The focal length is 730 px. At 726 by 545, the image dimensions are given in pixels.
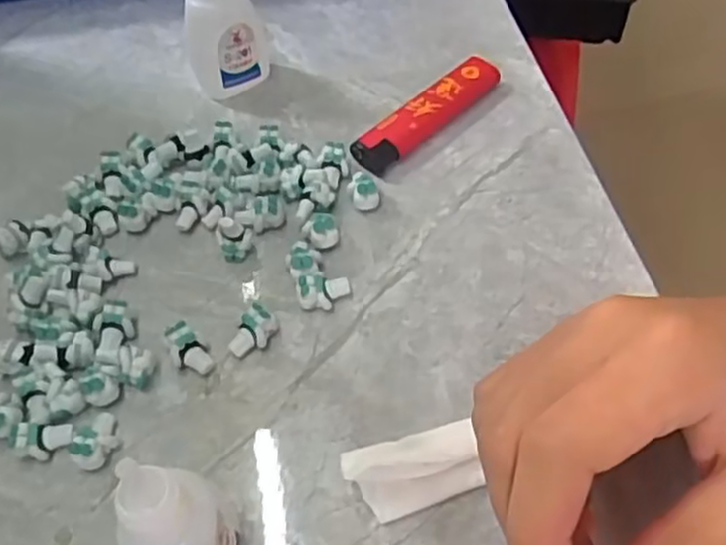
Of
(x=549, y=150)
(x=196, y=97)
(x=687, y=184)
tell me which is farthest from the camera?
(x=687, y=184)

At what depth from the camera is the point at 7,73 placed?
1.199 ft

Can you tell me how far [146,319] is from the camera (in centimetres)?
27.4

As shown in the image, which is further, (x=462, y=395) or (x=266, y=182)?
(x=266, y=182)

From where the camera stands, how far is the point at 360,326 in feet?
0.867

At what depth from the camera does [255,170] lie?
30.3 cm

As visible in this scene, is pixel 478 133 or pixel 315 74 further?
pixel 315 74

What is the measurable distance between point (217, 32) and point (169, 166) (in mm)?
62

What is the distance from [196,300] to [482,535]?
0.436 ft

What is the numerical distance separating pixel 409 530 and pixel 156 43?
0.273 metres

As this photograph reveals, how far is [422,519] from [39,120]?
9.85 inches

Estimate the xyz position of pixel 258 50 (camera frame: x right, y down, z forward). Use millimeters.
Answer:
(-48, -102, 336)

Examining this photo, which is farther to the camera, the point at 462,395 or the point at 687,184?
the point at 687,184

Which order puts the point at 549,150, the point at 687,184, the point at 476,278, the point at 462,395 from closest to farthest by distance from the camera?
the point at 462,395, the point at 476,278, the point at 549,150, the point at 687,184

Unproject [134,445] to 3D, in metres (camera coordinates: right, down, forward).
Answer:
(-0.076, 0.057, 0.242)

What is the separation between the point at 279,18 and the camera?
0.375m

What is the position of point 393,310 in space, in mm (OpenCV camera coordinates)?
(11, 14, 267)

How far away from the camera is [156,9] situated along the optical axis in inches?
15.42

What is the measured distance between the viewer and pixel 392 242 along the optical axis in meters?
0.286

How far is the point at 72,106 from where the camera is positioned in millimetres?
343

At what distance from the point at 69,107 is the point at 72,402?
161 millimetres

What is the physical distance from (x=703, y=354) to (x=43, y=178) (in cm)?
27.1

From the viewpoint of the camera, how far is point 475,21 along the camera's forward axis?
36.5cm
